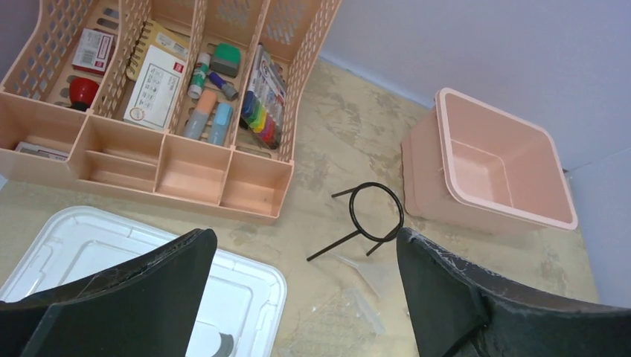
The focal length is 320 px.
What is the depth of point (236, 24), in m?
0.541
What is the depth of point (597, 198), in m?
0.814
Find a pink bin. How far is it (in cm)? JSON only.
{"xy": [485, 184], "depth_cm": 71.5}
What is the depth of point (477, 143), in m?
0.682
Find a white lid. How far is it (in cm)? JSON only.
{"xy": [88, 239], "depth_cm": 37.6}
